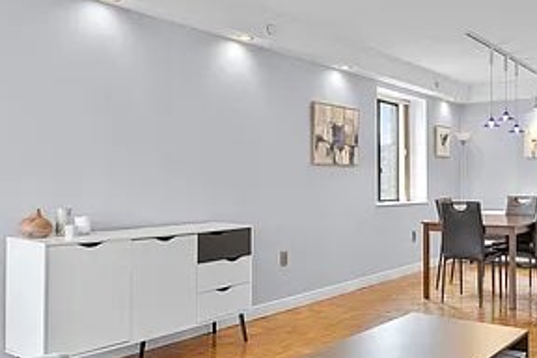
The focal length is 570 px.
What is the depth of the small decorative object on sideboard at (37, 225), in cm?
294.9
